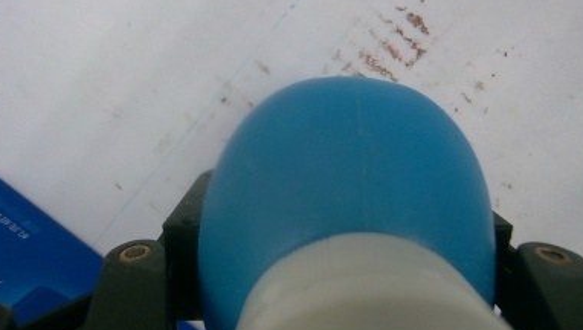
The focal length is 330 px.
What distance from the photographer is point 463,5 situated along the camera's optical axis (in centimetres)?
19.7

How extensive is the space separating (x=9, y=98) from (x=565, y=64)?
0.352m

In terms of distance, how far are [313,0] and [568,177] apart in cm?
20.0

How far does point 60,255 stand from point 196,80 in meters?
0.144

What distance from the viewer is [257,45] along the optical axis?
203mm

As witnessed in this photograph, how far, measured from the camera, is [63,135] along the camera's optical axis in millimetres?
218

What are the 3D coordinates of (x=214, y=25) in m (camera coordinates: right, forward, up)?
(-0.047, 0.201, 0.085)

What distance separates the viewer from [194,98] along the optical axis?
0.692ft

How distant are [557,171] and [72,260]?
32.4 centimetres

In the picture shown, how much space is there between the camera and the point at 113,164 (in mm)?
221

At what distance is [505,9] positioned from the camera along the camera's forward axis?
0.646ft

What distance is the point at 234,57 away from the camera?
205 millimetres

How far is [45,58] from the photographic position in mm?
208

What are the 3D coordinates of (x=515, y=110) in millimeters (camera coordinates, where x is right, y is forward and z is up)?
(141, 209, 34)

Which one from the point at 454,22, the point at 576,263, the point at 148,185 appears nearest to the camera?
the point at 576,263

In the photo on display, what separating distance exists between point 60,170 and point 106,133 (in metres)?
0.043

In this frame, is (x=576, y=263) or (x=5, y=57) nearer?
(x=576, y=263)

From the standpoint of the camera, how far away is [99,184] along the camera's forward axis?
0.224m

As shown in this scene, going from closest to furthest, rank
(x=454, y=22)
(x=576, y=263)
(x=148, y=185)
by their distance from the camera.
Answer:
(x=576, y=263)
(x=454, y=22)
(x=148, y=185)

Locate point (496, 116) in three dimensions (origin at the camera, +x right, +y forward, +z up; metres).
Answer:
(0.130, 0.210, 0.030)

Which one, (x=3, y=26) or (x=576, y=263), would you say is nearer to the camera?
(x=576, y=263)

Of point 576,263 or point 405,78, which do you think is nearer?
point 576,263
